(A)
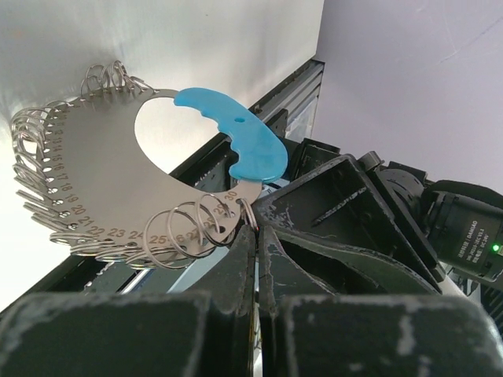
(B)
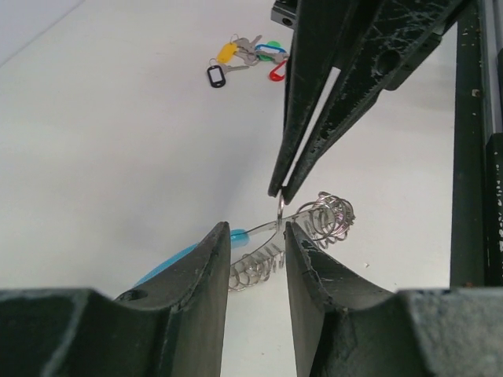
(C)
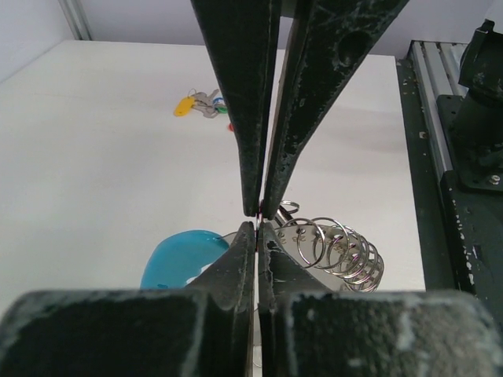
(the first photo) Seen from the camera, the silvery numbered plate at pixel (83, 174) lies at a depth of 19 cm.
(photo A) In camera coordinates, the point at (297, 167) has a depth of 49 cm.
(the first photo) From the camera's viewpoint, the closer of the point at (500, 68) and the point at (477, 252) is the point at (477, 252).
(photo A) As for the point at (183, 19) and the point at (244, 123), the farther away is the point at (183, 19).
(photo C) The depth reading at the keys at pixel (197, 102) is 54 cm.
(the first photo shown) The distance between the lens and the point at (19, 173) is 20 cm.
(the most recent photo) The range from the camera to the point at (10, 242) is 37 cm.
